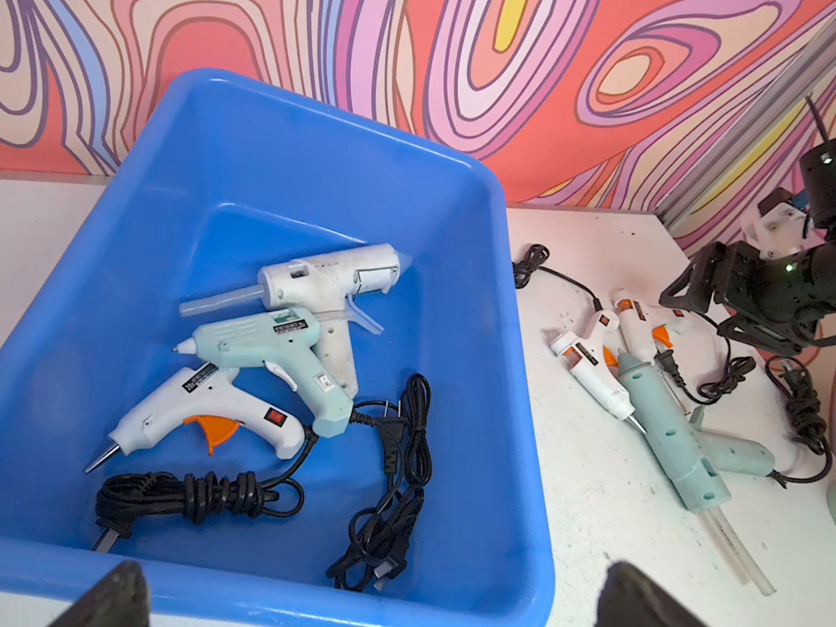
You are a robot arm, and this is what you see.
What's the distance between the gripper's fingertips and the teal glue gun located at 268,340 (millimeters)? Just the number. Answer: 289
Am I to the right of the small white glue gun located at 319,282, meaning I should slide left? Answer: yes
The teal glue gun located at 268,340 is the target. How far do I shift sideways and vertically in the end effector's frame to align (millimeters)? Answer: left: 81 and down: 91
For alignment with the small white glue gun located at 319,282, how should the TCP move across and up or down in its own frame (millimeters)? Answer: left: 48 and down: 77
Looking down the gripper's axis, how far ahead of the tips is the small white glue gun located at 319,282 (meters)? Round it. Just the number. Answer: 0.34
